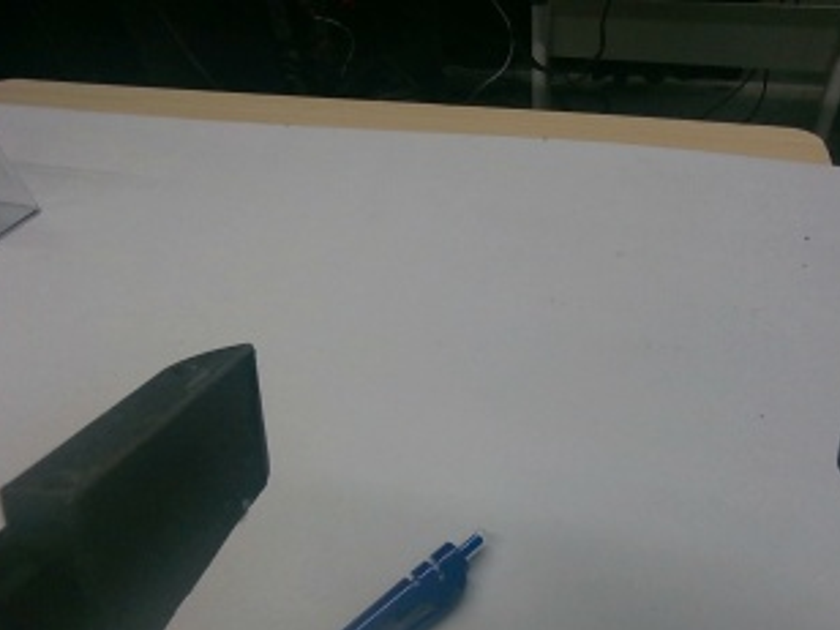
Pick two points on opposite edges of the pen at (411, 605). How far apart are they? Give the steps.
Actual span ≈ 1.3 cm
Edge pixels: (396, 587), (424, 620)
Span in pixels = sqrt((424 - 396)^2 + (620 - 587)^2) = 43 px
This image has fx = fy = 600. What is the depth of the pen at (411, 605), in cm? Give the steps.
Distance = focal length * actual span / span in pixels = 600 * 1.3 / 43 = 18.1 cm
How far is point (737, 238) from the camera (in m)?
0.321
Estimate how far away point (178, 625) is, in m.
0.187
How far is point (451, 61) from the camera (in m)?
1.836
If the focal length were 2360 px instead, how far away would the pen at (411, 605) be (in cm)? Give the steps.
Distance = focal length * actual span / span in pixels = 2360 * 1.3 / 43 = 71.3 cm
